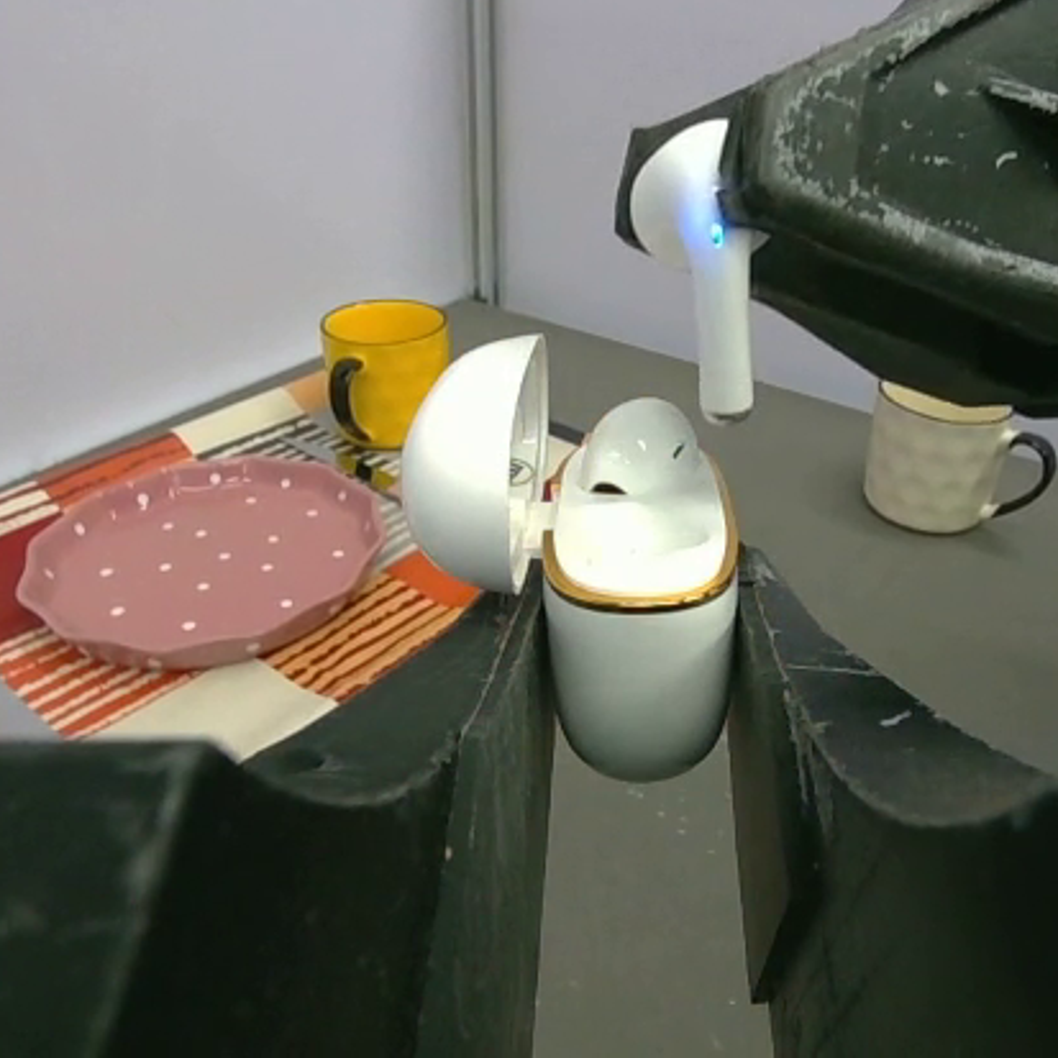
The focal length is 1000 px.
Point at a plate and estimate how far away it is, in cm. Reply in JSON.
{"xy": [198, 564], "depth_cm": 57.4}
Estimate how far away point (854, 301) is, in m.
0.129
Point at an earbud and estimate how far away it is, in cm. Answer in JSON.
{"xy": [682, 226], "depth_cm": 10.4}
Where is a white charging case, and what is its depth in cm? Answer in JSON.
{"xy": [631, 531], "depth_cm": 11.3}
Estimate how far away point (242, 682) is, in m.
0.503
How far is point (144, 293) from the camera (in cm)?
74.9
